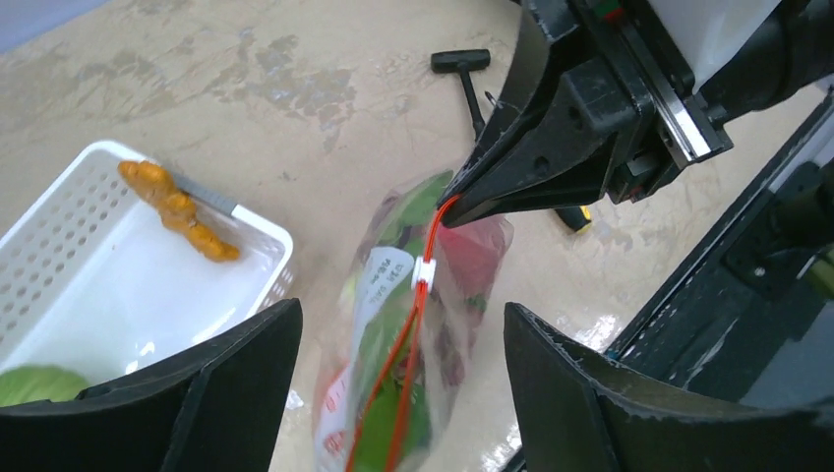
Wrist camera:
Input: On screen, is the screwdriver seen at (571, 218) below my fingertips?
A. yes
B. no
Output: B.
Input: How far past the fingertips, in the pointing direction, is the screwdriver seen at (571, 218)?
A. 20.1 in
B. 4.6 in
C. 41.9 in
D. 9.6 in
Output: D.
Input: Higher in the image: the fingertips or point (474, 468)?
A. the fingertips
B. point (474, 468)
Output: A.
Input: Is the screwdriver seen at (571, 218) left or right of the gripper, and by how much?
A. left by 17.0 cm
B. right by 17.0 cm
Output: B.
